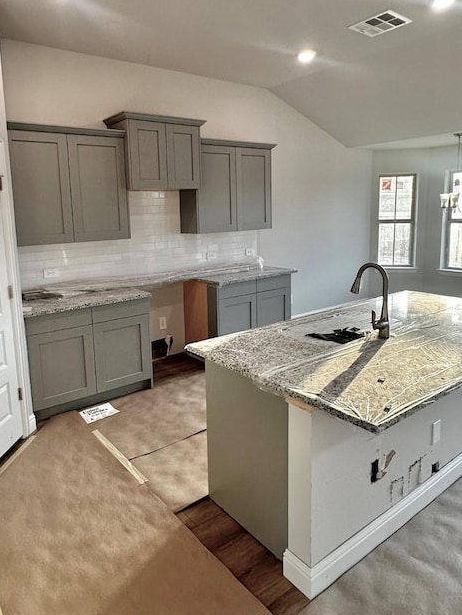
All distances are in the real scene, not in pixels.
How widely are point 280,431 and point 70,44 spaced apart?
3483 millimetres

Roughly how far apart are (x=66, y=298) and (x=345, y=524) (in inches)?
99.1

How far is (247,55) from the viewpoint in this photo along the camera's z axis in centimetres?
381

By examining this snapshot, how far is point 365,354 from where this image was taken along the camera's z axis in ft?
6.78

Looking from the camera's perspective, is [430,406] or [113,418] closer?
[430,406]

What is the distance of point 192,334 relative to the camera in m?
4.63

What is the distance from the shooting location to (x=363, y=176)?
6490 millimetres

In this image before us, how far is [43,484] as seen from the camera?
2550mm

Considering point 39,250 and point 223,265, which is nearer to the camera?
point 39,250

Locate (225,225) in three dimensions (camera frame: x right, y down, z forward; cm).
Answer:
(-7, -90, 449)

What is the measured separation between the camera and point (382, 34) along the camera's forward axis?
3498mm

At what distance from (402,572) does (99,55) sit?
14.1 ft

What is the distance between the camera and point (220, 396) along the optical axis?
2.20m

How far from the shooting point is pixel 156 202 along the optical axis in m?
4.22

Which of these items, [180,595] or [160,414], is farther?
[160,414]

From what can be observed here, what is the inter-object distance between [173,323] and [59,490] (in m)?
2.34

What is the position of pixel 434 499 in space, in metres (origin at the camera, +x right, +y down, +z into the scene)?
(1.08, 1.02, 2.45)

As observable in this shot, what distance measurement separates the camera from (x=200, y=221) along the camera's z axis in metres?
4.29

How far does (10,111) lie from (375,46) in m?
3.30

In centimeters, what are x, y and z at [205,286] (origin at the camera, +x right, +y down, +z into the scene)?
(-27, -23, 429)

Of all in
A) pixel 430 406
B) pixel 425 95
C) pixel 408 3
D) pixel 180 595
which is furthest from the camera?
pixel 425 95

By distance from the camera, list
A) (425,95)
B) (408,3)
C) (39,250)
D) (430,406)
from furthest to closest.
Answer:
(425,95) > (39,250) > (408,3) > (430,406)

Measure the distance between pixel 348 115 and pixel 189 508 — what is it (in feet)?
15.9
